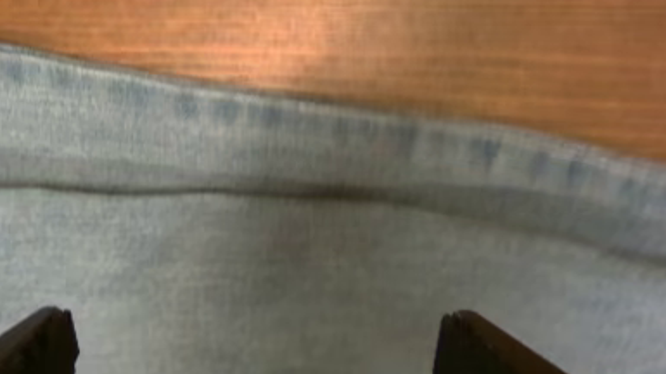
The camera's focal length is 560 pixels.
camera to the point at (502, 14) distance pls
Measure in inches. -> around 7 inches
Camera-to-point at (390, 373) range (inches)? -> around 8 inches
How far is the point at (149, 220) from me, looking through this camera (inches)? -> around 8 inches
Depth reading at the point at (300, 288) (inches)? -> around 8 inches
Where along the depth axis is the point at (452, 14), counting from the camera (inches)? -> around 7 inches
